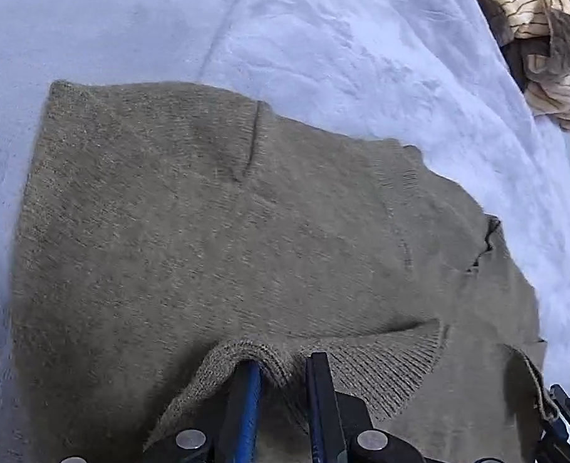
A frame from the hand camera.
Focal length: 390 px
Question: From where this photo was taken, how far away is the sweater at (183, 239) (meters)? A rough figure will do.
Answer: 0.14 meters.

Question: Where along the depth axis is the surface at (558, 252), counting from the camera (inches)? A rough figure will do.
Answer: 16 inches.

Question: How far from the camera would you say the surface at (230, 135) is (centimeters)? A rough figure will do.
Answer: 16 centimeters.

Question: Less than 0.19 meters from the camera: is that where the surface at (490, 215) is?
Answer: Nope.

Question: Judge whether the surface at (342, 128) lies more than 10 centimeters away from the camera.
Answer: Yep.

